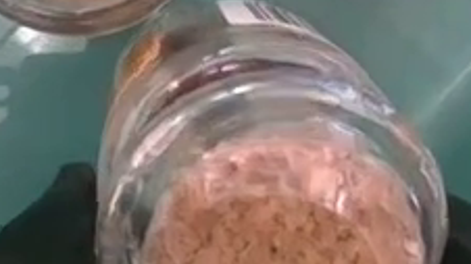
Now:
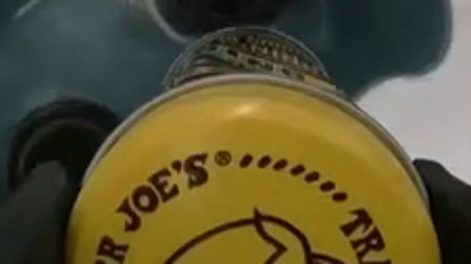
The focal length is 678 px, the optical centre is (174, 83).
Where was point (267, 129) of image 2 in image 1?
moved
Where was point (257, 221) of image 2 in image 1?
moved
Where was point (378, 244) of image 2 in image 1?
moved
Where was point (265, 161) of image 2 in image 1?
moved
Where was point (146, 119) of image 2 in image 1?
moved
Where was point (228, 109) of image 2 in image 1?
moved
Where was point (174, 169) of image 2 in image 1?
moved
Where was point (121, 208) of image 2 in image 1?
moved
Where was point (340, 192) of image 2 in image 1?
moved
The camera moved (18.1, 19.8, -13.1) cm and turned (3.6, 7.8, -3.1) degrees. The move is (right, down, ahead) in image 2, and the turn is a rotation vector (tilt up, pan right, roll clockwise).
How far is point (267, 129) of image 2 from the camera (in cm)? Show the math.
Match in image 1: it moved, so can't triangulate
Depth ≈ 7.8 cm
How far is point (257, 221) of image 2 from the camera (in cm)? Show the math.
Match in image 1: it moved, so can't triangulate
Depth ≈ 8.0 cm
